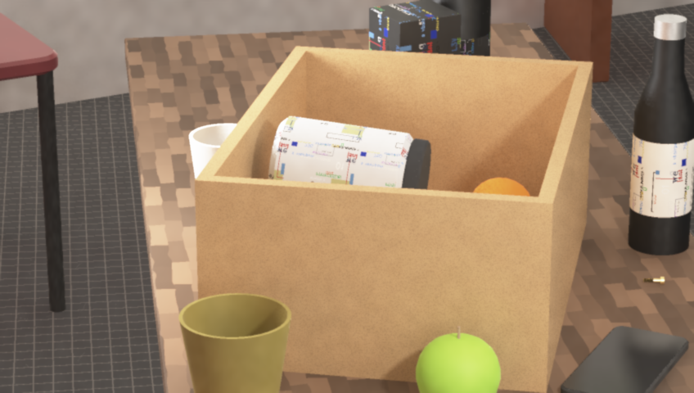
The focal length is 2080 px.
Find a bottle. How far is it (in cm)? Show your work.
Pixel: (663, 148)
Endpoints: (658, 255), (670, 14)
Apparent size = sqrt((670 - 658)**2 + (255 - 14)**2) = 241 px
Physical size ~ 23.6 cm
Depth = focal length * physical size / apparent size = 2080 * 23.6 / 241 = 203.7 cm
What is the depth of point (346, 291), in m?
1.751
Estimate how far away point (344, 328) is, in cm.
176.3
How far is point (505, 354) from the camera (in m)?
1.743
